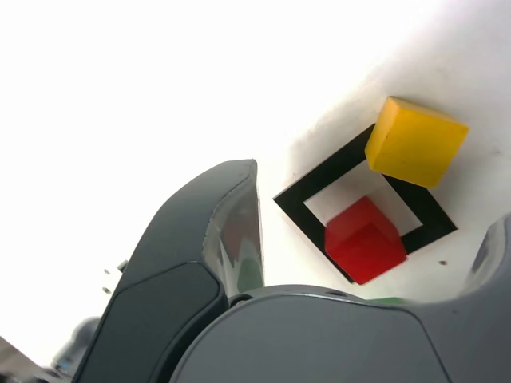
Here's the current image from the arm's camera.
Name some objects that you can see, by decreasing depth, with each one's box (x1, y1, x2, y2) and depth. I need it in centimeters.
- red cube: [326, 197, 406, 285]; 21.1 cm
- yellow cube: [366, 97, 469, 188]; 17.9 cm

